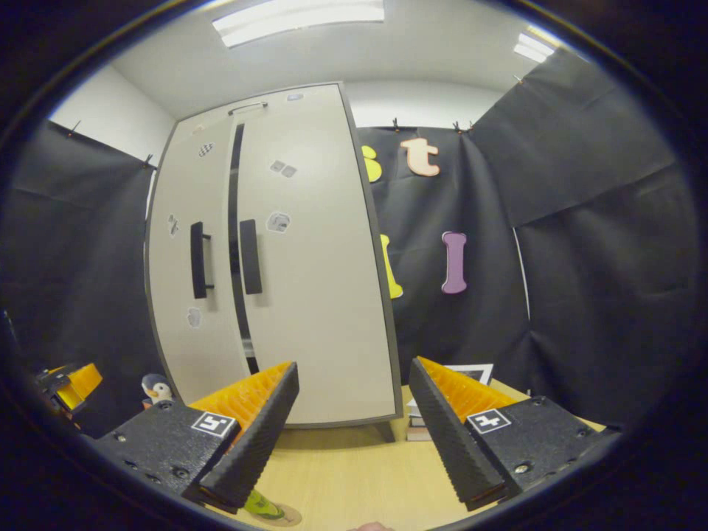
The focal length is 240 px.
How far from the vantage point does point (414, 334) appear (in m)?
0.96

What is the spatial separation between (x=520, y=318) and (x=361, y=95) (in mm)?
1732

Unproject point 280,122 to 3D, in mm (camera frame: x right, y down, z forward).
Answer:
(-176, -403, 460)

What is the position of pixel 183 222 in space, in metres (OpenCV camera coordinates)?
(-0.378, -0.112, 0.416)

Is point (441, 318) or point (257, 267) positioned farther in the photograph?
point (441, 318)

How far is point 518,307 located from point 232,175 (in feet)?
4.02

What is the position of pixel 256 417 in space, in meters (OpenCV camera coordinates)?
(-0.042, 0.075, 0.076)

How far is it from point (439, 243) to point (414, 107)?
1.02 m

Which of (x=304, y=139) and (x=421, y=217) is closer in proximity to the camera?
(x=304, y=139)

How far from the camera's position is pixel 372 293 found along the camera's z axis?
41.7 cm

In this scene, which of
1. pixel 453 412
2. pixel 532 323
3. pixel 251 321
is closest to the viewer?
pixel 453 412

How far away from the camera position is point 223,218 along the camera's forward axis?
0.42 m

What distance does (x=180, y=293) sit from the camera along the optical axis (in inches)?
15.79

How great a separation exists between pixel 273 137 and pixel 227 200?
202 mm

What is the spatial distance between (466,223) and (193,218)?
1.03m

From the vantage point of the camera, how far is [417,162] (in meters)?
1.01

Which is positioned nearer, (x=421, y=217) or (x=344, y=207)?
(x=344, y=207)

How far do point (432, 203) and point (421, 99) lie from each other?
940 millimetres

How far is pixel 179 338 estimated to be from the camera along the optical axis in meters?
0.39

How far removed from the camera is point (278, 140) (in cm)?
44.9

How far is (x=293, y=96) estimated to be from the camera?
47.9 cm

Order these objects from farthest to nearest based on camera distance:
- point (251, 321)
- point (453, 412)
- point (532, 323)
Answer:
point (532, 323) → point (251, 321) → point (453, 412)

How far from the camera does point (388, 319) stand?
0.41 metres
